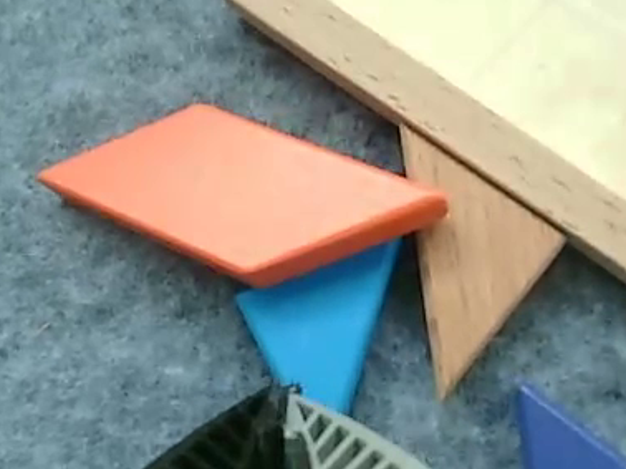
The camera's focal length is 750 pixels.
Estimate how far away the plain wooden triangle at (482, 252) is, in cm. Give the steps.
Physical size ≈ 2.3 cm
Opposite edges: (420, 262), (564, 241)
Size in pixels = √((564 − 420)² + (262 − 241)²) = 146 px
Distance from the camera = focal length × physical size ÷ size in pixels = 750 × 2.3 ÷ 146 = 11.8 cm
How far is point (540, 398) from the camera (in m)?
0.121
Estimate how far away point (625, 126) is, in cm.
12.5
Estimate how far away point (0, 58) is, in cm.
14.6
